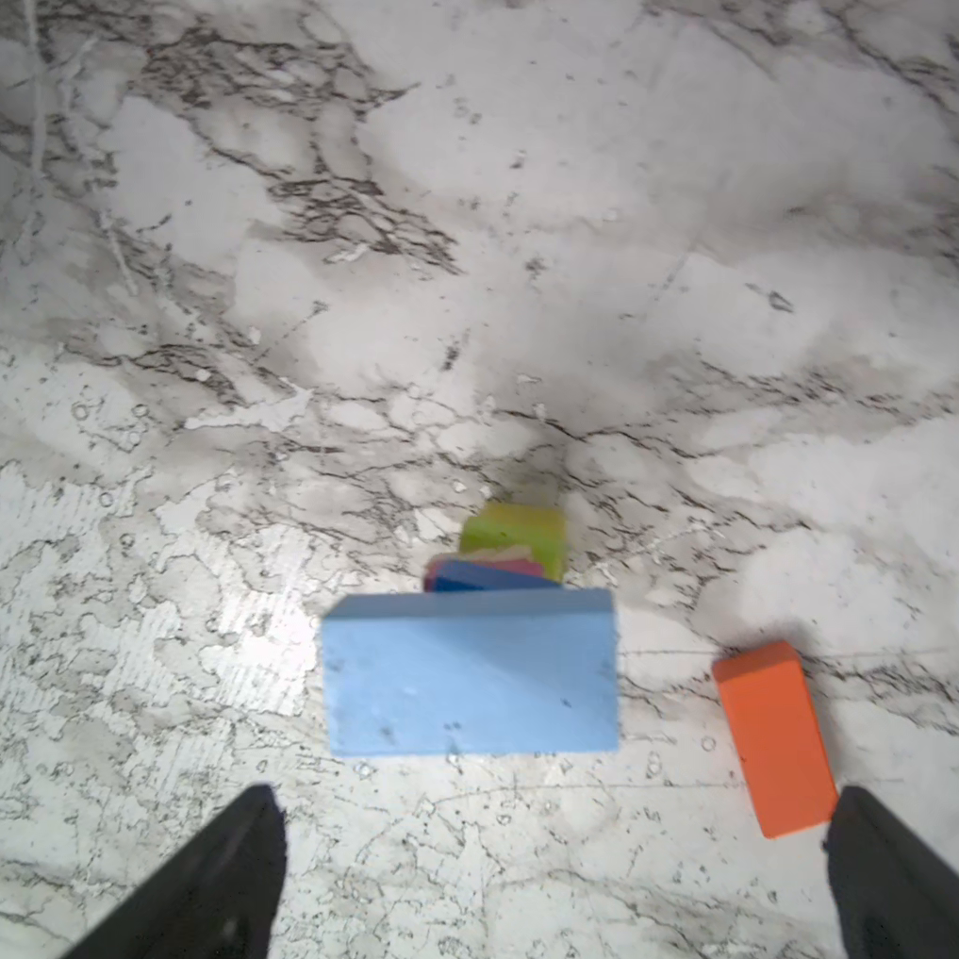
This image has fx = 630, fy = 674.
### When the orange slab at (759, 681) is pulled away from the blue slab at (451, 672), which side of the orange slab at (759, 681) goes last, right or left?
left

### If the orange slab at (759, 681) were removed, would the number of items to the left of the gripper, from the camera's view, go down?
no

